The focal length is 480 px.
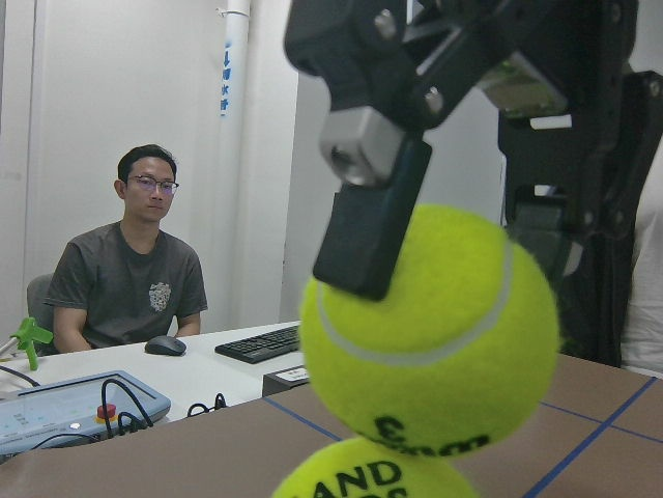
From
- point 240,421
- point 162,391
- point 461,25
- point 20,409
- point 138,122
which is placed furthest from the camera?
point 138,122

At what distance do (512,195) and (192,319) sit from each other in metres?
1.669

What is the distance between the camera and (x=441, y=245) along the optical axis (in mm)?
114

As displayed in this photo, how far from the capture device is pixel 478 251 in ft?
0.372

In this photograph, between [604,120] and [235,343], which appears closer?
[604,120]

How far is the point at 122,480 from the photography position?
1.694 ft

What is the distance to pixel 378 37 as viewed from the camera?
0.314 ft

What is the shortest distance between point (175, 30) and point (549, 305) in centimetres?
263.2

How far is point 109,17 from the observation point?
2.157 metres

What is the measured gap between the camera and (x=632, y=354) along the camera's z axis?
1276 millimetres

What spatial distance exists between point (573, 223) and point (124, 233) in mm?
1596

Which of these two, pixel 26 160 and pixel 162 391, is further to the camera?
pixel 26 160

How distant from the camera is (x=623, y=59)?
144 mm

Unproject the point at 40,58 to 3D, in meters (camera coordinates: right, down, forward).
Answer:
(-1.214, -0.804, 1.999)

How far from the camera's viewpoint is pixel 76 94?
82.99 inches

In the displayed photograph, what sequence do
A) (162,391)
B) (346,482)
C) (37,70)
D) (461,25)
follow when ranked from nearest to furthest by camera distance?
(461,25) < (346,482) < (162,391) < (37,70)

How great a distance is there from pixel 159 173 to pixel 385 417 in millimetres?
1553

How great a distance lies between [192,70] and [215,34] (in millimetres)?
241

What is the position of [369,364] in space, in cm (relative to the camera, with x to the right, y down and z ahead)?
(0.9, 2.6, 11.0)

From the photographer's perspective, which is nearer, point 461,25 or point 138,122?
point 461,25

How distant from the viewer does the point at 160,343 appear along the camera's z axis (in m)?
1.246

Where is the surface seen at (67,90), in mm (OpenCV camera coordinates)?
(-1146, -696, 2085)

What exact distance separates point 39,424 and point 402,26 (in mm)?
884
